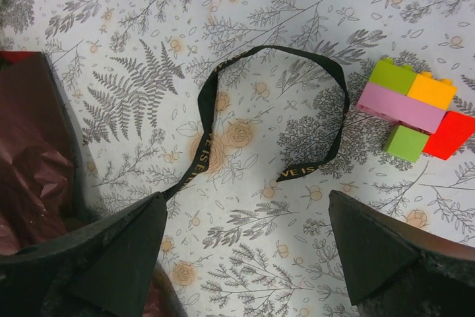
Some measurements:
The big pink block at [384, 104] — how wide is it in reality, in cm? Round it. about 2 centimetres
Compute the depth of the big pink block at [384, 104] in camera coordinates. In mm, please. about 232 millimetres
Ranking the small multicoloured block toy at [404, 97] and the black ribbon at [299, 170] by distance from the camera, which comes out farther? the black ribbon
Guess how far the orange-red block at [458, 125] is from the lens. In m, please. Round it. about 0.22 metres
